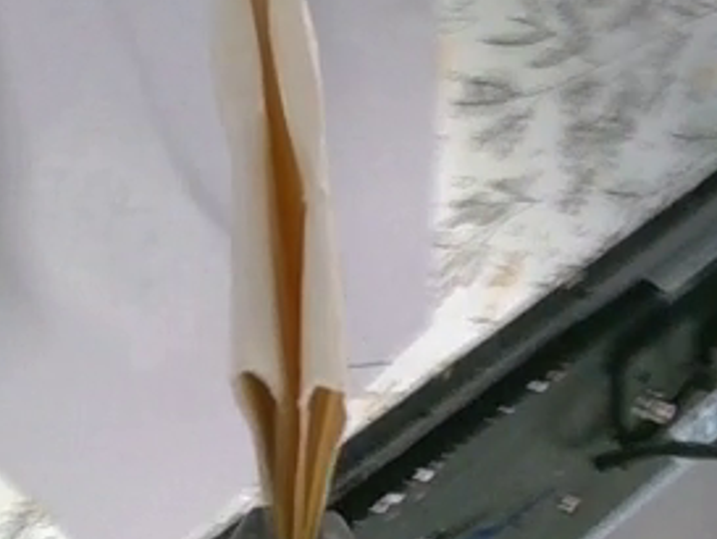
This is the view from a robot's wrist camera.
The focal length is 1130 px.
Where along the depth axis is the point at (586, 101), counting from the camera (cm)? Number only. 36.9
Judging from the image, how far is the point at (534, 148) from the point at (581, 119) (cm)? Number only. 2.0
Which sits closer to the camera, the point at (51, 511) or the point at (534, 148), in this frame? point at (51, 511)
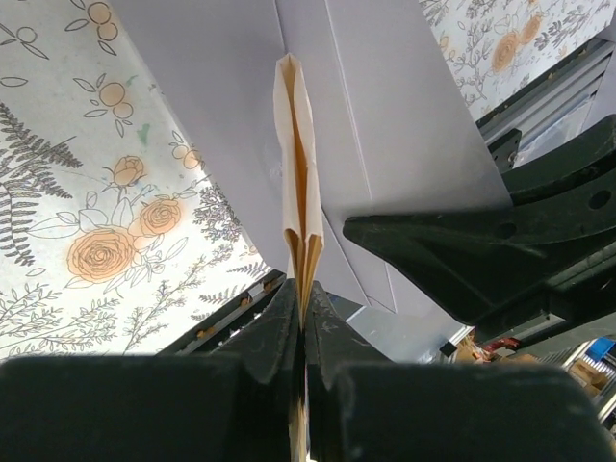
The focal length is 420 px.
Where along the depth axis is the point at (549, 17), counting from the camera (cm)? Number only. 42.8
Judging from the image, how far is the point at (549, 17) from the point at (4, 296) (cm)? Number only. 53.2
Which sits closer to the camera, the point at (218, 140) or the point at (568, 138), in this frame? point at (218, 140)
